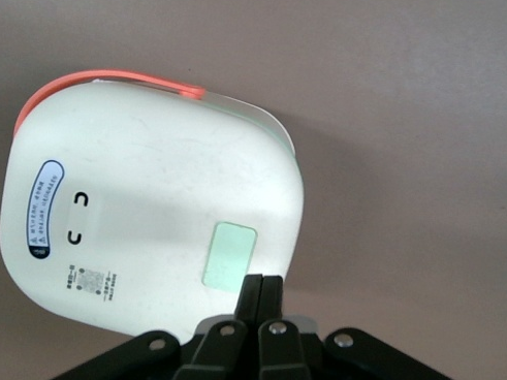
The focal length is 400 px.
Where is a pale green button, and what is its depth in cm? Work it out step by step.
Pixel: (233, 255)
Endpoints: (207, 251), (250, 263)
Apparent span = sqrt((250 - 207)^2 + (263 - 251)^2) = 45 px
Real span: about 2.7 cm
Depth = focal length * real span / apparent span = 400 * 2.7 / 45 = 24.0 cm
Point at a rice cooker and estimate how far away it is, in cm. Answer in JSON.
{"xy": [148, 207], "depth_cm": 23.4}
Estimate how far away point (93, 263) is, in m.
0.241
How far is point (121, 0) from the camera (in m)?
0.388
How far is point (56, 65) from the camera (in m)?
0.399
